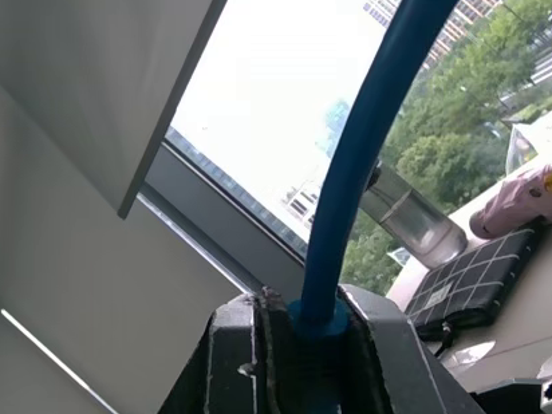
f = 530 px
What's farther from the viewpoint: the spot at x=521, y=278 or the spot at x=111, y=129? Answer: the spot at x=111, y=129
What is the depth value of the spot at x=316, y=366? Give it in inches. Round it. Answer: 3 in
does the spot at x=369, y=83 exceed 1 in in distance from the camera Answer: yep
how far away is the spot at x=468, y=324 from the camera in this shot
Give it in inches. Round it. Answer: 20 in
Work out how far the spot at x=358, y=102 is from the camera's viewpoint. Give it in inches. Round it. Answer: 3 in
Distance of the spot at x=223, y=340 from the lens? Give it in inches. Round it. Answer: 3 in
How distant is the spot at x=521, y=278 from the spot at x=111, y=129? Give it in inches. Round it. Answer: 37 in
